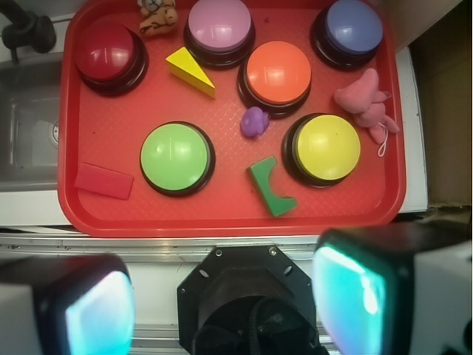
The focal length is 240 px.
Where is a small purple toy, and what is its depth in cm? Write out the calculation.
Pixel: (254, 120)
Edges: (245, 136), (262, 111)
Size in the image = √((262 - 245)² + (136 - 111)²) = 30 px
Actual size ≈ 3.3 cm
Distance from the camera = focal length × actual size / size in the image = 240 × 3.3 / 30 = 26.4 cm
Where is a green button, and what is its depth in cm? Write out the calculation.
Pixel: (175, 156)
Edges: (177, 122), (177, 196)
Size in the image = 196 - 122 = 74 px
Actual size ≈ 8.0 cm
Distance from the camera = focal length × actual size / size in the image = 240 × 8.0 / 74 = 25.9 cm
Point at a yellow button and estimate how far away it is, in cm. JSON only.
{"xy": [327, 147], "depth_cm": 25.1}
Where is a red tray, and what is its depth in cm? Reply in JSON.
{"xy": [221, 222], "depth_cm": 28.3}
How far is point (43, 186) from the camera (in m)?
0.28
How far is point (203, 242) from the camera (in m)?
0.28
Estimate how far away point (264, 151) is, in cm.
28.7
